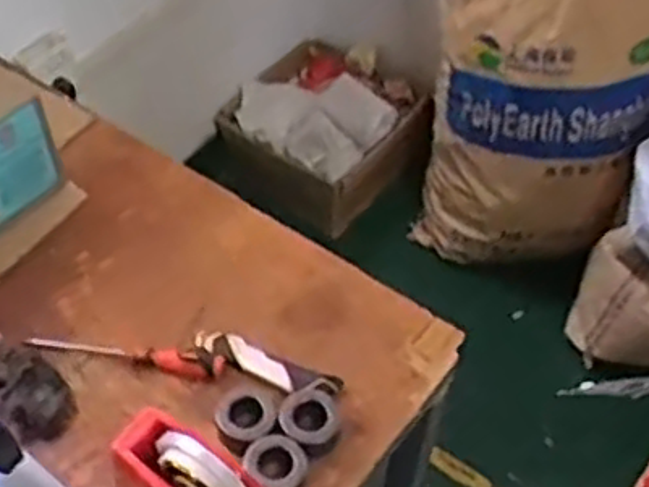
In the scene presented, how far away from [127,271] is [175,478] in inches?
12.29

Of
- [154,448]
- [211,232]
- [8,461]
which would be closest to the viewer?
[8,461]

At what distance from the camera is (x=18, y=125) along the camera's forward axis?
1.074 meters

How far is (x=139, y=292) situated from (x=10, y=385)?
18.5cm

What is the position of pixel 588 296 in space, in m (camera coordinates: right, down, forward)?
(0.466, 0.096, 1.737)

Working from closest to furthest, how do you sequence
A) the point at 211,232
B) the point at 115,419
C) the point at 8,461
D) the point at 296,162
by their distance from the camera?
1. the point at 8,461
2. the point at 115,419
3. the point at 211,232
4. the point at 296,162

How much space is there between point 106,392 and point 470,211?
3.111 ft

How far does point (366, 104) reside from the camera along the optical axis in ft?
6.127

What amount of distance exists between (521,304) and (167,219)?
0.896 meters

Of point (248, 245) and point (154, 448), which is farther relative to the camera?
point (248, 245)

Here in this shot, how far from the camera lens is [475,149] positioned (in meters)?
1.672

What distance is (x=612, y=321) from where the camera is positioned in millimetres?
1701

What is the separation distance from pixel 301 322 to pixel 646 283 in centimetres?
79.5

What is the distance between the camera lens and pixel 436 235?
187.5cm

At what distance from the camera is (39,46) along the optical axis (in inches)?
53.99

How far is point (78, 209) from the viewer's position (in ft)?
3.769

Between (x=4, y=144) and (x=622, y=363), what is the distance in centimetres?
118.0

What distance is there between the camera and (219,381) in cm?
100.5

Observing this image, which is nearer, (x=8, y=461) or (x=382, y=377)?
(x=8, y=461)

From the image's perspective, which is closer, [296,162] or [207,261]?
[207,261]

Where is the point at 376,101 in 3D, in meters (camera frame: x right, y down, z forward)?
(0.097, -0.269, 1.853)

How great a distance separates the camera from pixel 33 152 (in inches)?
43.10

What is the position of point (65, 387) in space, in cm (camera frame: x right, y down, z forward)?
(-26.6, 14.8, 97.6)
